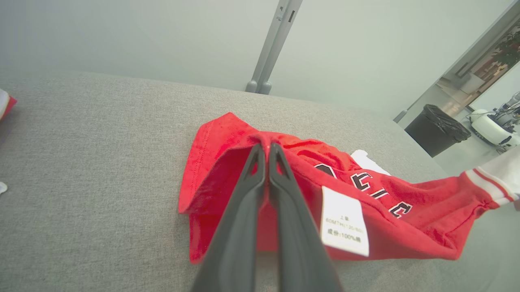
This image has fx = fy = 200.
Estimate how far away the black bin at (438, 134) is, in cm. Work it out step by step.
Real span ≈ 23.6 cm
Opposite edges: (417, 116), (451, 145)
Span in the image = √((451 − 417)² + (145 − 116)²) = 45 px
Depth = focal length × real span ÷ span in the image = 200 × 23.6 ÷ 45 = 104.9 cm
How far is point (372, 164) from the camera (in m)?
0.39
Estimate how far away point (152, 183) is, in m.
0.23
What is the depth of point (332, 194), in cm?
11.5
